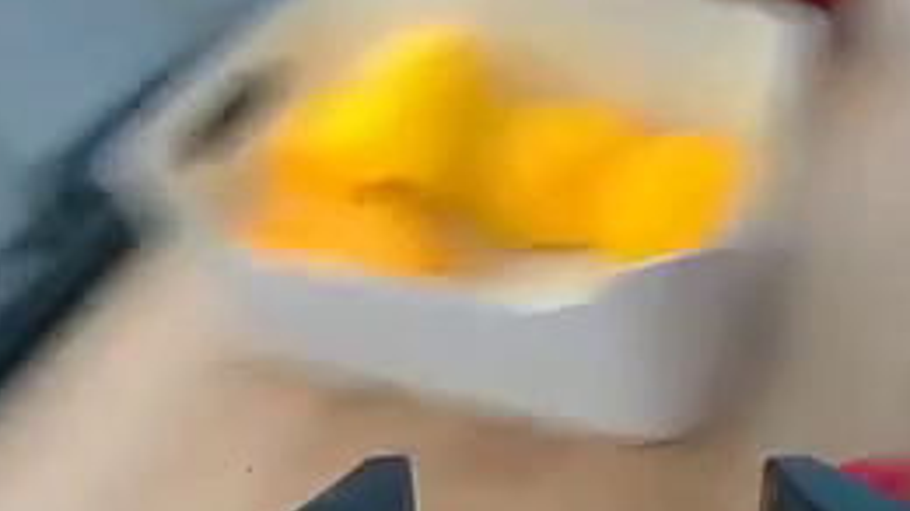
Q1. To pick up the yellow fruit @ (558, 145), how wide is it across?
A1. Approx. 3.8 cm

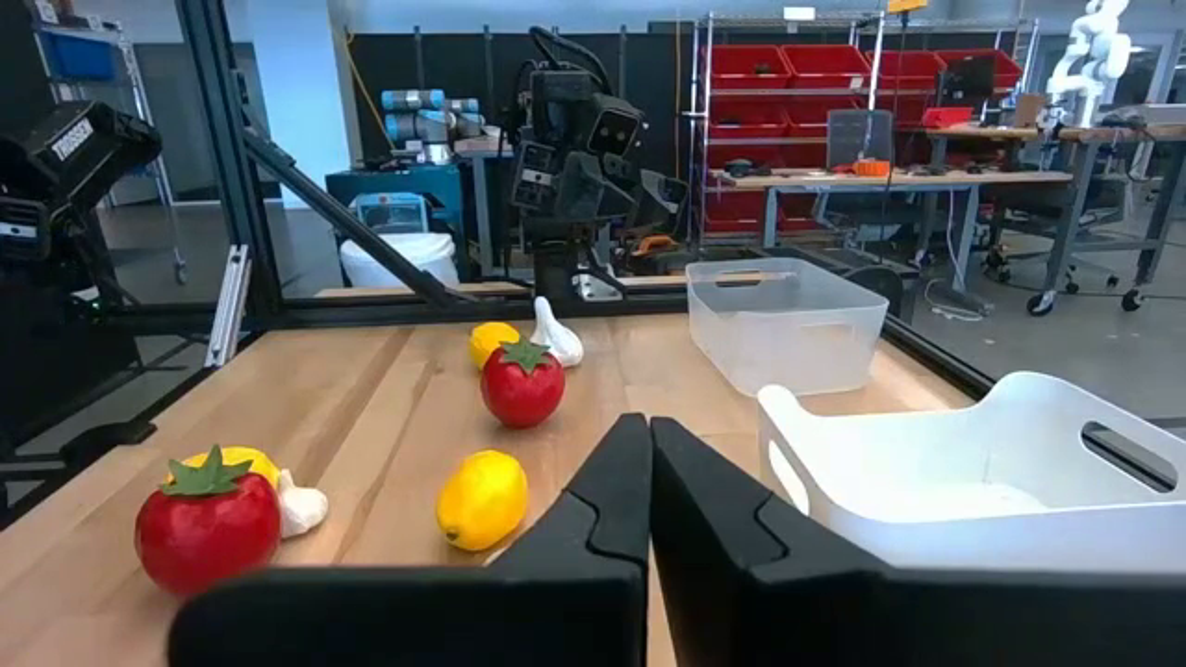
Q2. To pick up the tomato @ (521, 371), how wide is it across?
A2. Approx. 6.4 cm

